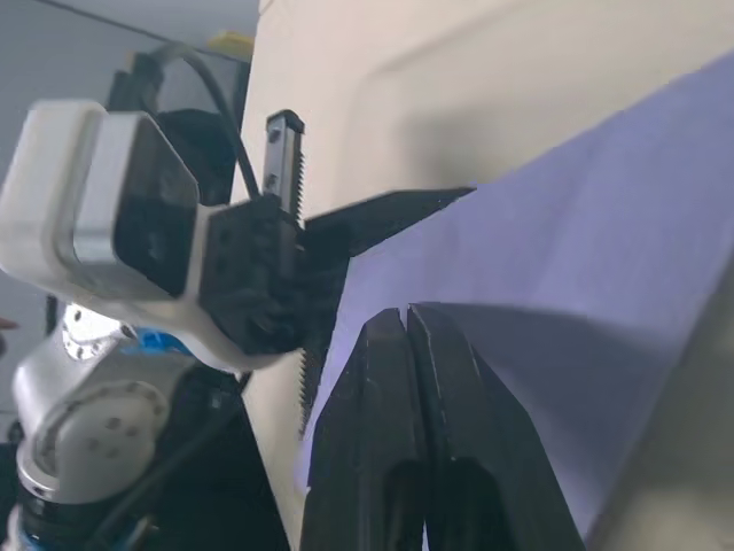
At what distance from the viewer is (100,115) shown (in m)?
0.108

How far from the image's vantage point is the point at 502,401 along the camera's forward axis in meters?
0.066

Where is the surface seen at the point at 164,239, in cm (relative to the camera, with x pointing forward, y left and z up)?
(11.9, 5.4, 0.9)

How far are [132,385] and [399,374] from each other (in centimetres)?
19.6

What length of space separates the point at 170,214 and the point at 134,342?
10.8 centimetres

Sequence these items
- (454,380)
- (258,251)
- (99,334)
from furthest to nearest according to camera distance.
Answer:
(99,334) → (258,251) → (454,380)

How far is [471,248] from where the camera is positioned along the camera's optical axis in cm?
11.2

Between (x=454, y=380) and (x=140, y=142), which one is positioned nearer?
(x=454, y=380)

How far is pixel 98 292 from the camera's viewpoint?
0.112 metres

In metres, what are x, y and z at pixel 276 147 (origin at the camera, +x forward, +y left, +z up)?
(0.164, 0.033, 0.045)

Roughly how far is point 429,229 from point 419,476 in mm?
76

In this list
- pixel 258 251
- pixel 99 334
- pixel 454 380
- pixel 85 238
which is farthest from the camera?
pixel 99 334

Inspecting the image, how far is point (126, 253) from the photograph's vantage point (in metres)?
0.101

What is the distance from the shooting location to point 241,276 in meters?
0.133

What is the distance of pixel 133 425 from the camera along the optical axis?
22.6 cm

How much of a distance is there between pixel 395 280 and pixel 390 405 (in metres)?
0.071

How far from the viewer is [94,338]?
0.202m

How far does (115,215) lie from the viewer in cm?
9.7

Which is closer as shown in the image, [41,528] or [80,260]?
[80,260]

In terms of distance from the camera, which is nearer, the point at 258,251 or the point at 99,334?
the point at 258,251

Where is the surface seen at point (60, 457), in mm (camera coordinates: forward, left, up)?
(207, 143, -86)

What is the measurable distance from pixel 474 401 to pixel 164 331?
0.350 feet

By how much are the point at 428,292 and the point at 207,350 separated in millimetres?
75
